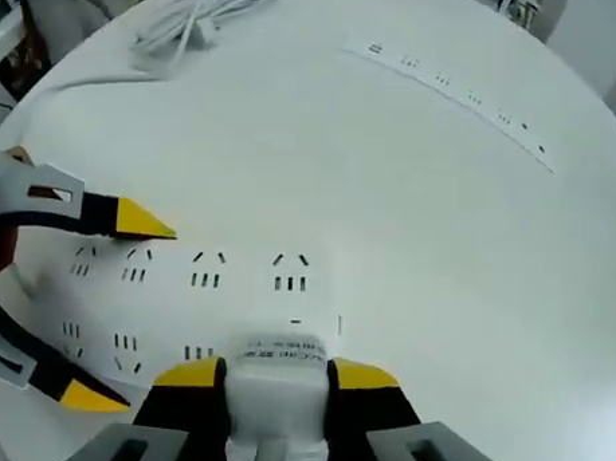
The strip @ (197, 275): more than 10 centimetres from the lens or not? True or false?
true

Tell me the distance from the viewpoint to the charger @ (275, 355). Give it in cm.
The distance between the lens and the charger @ (275, 355) is 9.8 centimetres.

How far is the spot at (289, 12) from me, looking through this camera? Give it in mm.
Looking through the camera, the spot at (289, 12) is about 310 millimetres away.

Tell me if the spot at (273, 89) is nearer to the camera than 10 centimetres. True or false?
false

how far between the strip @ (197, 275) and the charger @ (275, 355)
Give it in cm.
The actual distance between the strip @ (197, 275) and the charger @ (275, 355) is close to 7.3 centimetres.

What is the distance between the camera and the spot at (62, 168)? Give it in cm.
In this image, the depth of the spot at (62, 168) is roughly 19.9 centimetres.

